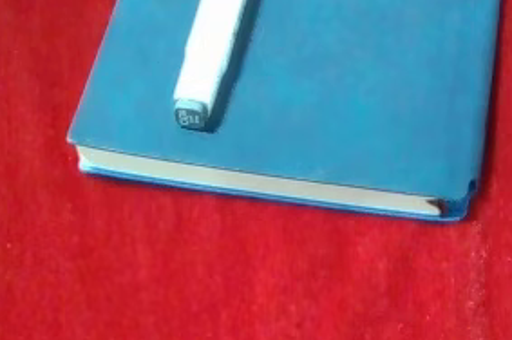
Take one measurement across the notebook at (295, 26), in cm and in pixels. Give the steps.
Real size ≈ 15.7 cm
Edges: (114, 6), (494, 49)
Size in pixels = √((494 − 114)² + (49 − 6)²) = 382 px
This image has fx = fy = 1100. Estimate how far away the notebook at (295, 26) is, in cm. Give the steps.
Distance from the camera = focal length × real size / size in pixels = 1100 × 15.7 / 382 = 45.2 cm
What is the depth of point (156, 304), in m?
0.405
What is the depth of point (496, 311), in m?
0.401
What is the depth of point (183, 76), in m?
0.423
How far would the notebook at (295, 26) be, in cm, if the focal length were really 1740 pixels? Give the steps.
Distance from the camera = focal length × real size / size in pixels = 1740 × 15.7 / 382 = 71.5 cm
